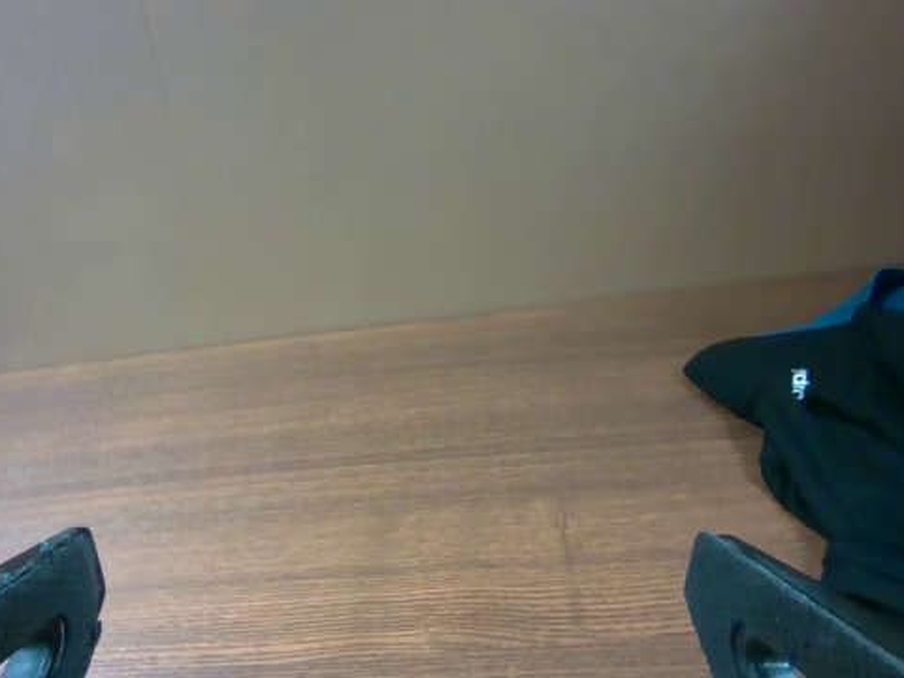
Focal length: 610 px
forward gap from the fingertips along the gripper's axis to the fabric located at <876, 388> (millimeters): 243
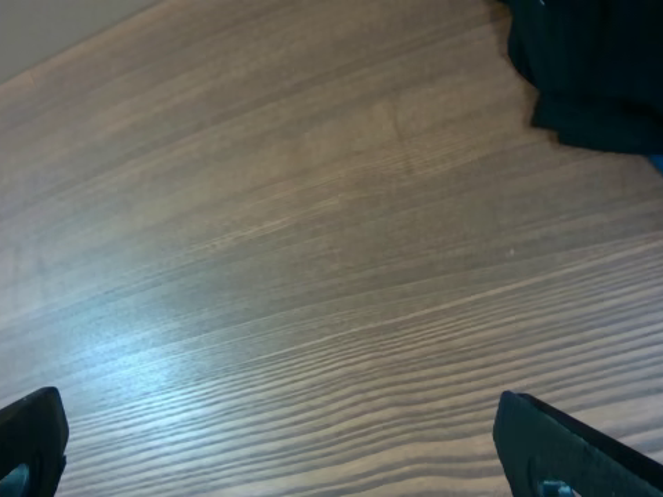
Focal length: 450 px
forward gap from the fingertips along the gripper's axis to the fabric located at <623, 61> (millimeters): 328
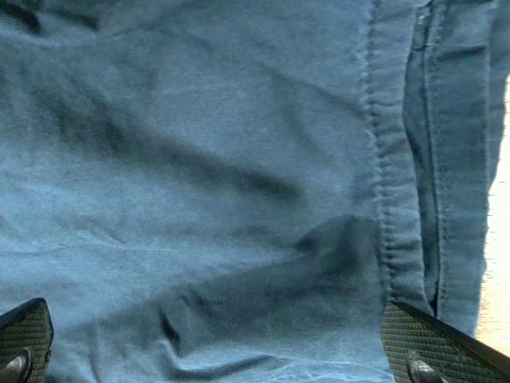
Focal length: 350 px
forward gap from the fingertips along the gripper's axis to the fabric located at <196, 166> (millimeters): 45
